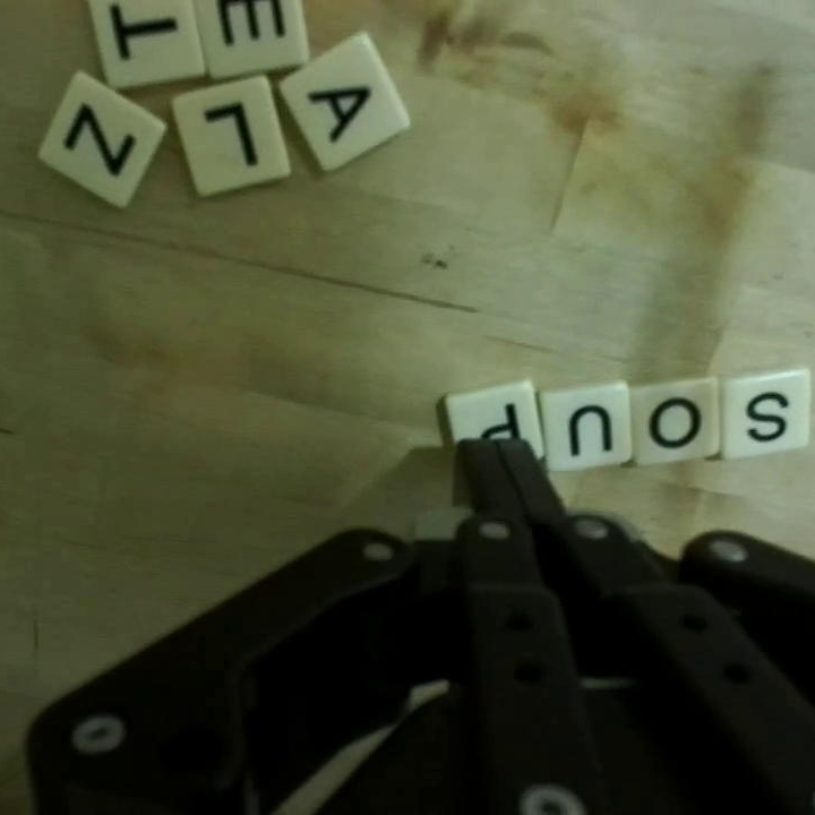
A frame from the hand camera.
The tile at (340, 94) has a depth from the camera of 15.3 cm.
The tile at (340, 94) measures 1.9 cm across.
